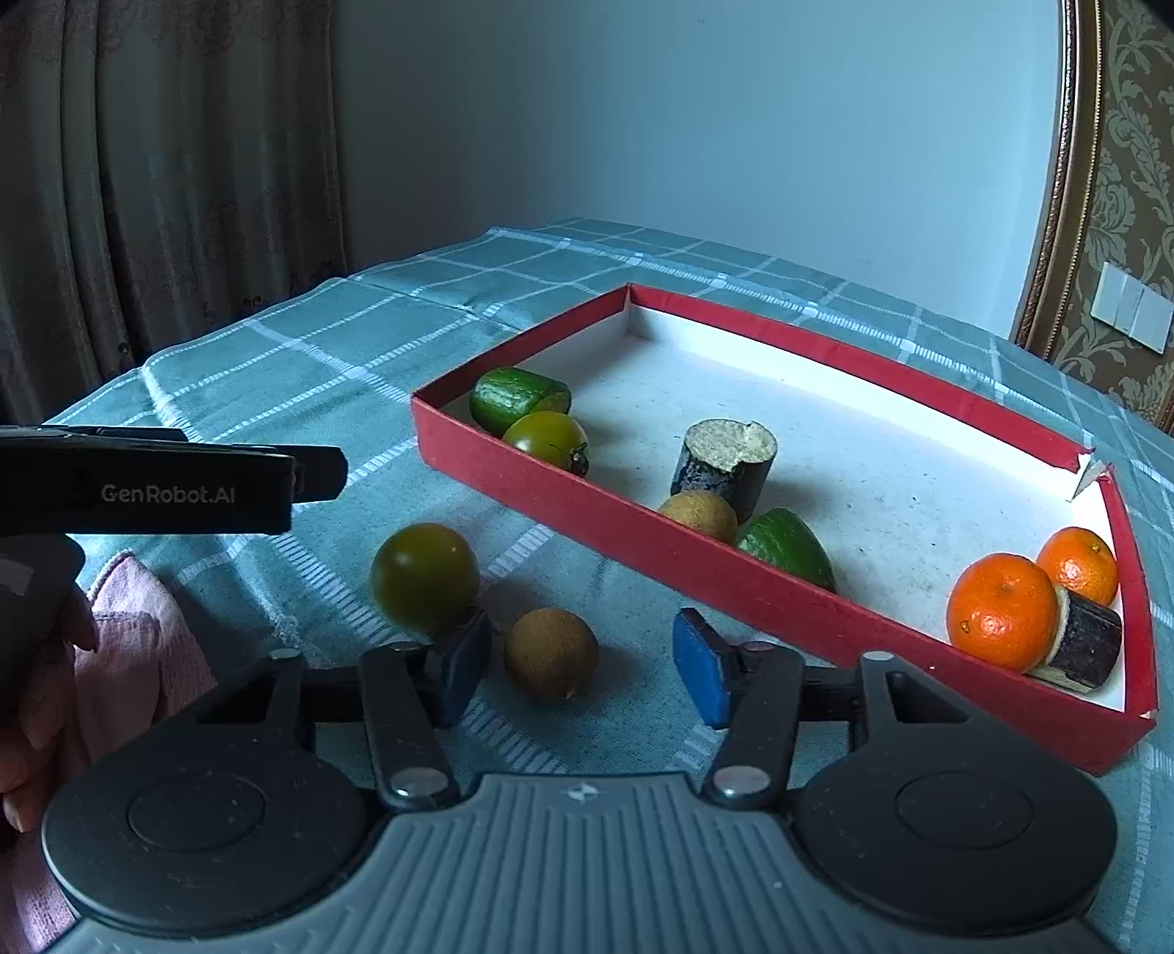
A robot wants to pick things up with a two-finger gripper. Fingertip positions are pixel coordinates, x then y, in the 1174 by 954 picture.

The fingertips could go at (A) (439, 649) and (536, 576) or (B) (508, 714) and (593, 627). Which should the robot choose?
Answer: B

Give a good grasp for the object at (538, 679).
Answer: [[469, 668], [632, 667]]

